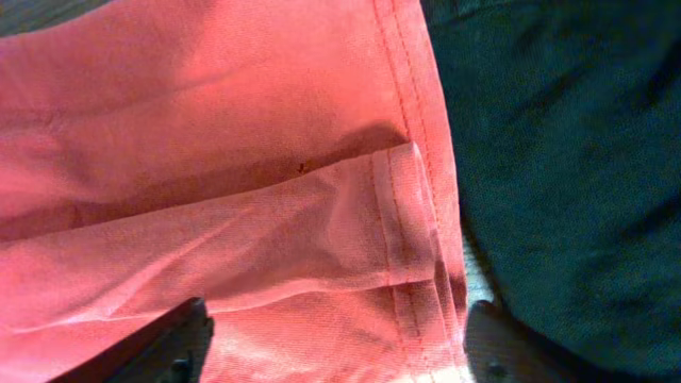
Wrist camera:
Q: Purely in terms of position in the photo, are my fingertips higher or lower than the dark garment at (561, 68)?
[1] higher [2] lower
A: 2
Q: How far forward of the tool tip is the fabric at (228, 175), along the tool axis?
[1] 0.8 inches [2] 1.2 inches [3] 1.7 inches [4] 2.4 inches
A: 4
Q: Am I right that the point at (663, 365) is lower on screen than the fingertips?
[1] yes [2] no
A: 1
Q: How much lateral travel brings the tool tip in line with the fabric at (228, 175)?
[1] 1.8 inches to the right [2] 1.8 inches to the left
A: 2
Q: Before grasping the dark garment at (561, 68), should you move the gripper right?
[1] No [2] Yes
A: 2
